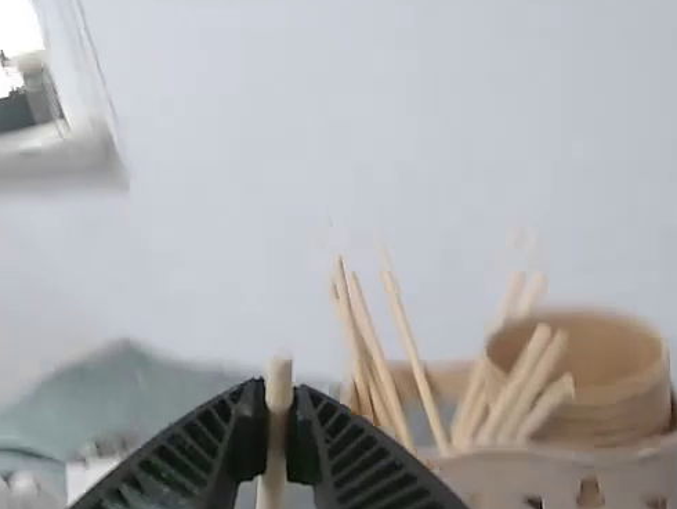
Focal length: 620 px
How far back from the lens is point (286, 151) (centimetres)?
about 57.7 cm

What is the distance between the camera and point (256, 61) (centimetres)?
about 55.5 cm

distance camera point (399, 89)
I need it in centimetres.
about 50.0 cm

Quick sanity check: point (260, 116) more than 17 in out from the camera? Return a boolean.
true

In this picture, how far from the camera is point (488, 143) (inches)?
about 19.0 in

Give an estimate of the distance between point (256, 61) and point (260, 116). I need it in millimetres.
about 48 mm

